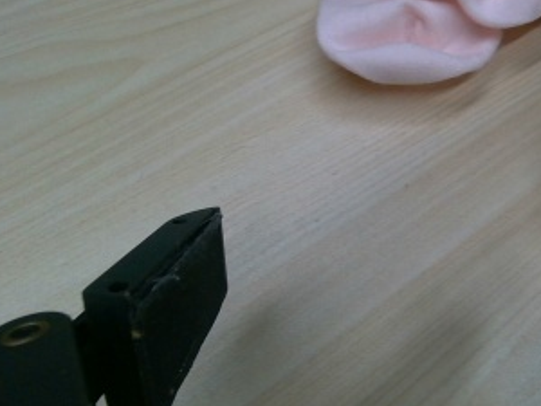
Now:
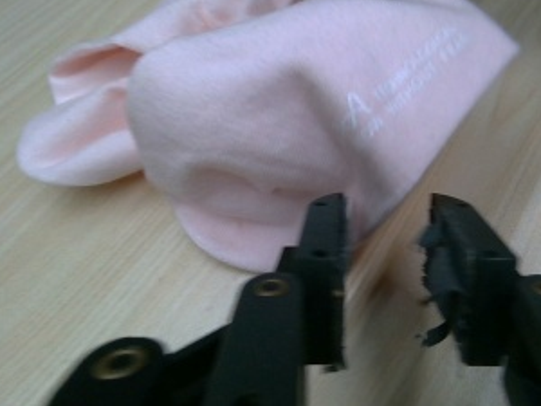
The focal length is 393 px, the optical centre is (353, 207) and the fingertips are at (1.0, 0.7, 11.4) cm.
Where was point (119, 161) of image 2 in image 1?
[407, 69]
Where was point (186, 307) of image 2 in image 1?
[427, 218]
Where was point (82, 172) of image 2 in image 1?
[373, 66]
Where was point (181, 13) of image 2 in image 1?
out of view
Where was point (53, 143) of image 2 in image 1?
[350, 30]
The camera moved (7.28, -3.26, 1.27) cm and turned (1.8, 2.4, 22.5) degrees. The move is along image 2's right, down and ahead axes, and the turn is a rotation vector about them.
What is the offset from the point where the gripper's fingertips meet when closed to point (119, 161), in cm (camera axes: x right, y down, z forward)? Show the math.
In image 1: (407, 69)
Lens distortion: small
Corrected for the turn = (407, 69) rotated by (-1.8, -2.4, -22.5) degrees = (337, 76)
Shift in x = 337 - 119 = 218 px
Pixels from centre = 337 - 353 = -16 px
Depth = (focal length · move right - pixels from centre · move ahead) / shift = (393 · 7.28 - (-16) · 1.27) / 218 = (2861.04 - (-20.32)) / 218 = 2881.36 / 218 = 13.2 cm
Right of the camera = (x - centre x) · depth / focal length = (119 - 353) · 13.2 / 393 = -7.9 cm
Down from the camera = (y - centre y) · depth / focal length = (161 - 207) · 13.2 / 393 = -1.5 cm
From the fingertips = (right, down, depth) - fingertips = (-7.9, -1.5, 13.2) - (1.0, 0.7, 11.4) = (-8.9, -2.2, 1.8) cm
Would the fingertips close on that exact spot? no
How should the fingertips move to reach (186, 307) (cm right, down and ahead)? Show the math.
In image 1: (427, 218)
Lens distortion: small
Corrected for the turn = (427, 218) rotated by (-1.8, -2.4, -22.5) degrees = (411, 204)
Shift in x = 411 - 186 = 225 px
Pixels from centre = 411 - 353 = 58 px
Depth = (focal length · move right - pixels from centre · move ahead) / shift = (393 · 7.28 - 58 · 1.27) / 225 = (2861.04 - 73.66) / 225 = 2787.38 / 225 = 12.4 cm
Right of the camera = (x - centre x) · depth / focal length = (186 - 353) · 12.4 / 393 = -5.3 cm
Down from the camera = (y - centre y) · depth / focal length = (307 - 207) · 12.4 / 393 = 3.2 cm
From the fingertips = (right, down, depth) - fingertips = (-5.3, 3.2, 12.4) - (1.0, 0.7, 11.4) = (-6.3, 2.5, 1.0) cm
Would the fingertips close on that exact spot? no
